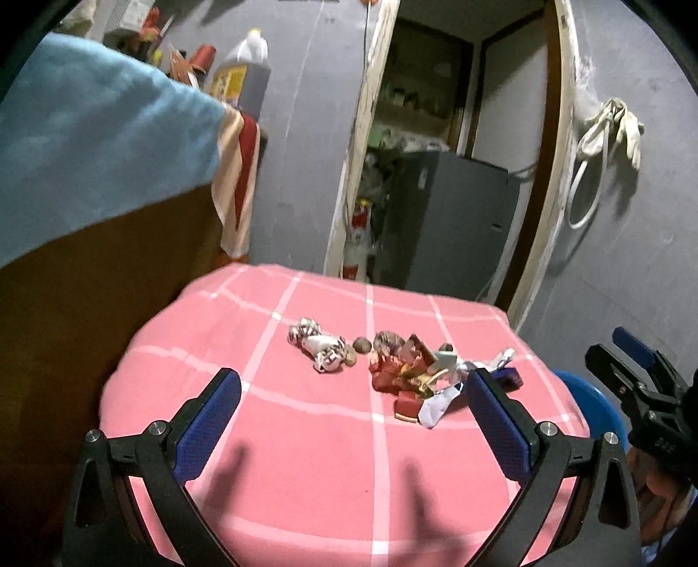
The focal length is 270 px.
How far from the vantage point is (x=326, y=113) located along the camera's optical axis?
0.555 m

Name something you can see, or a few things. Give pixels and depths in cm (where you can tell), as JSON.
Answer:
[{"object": "blue bin", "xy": [580, 392]}, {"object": "pink checked table", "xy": [305, 479], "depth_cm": 13.3}, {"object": "trash", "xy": [392, 362], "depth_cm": 21.6}]

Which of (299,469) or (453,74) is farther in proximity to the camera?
(453,74)

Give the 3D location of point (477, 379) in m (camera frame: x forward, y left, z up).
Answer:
(0.096, -0.051, -0.035)

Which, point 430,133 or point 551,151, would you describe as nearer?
point 551,151

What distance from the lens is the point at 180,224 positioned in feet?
0.879

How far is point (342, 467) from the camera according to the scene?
14.4 cm

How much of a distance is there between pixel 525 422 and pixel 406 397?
139mm

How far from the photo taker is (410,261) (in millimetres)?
1159

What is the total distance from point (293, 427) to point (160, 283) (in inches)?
8.71

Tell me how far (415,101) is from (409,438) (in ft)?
6.962

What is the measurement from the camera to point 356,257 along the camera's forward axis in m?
1.670

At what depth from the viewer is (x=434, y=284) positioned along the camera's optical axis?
1.201 m

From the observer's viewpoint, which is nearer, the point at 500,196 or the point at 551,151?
the point at 551,151

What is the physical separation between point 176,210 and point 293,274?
7.46 inches

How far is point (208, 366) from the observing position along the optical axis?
7.18 inches

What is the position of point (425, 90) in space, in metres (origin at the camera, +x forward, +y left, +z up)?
(1.526, -0.562, 1.534)

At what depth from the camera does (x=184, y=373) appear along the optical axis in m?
0.168
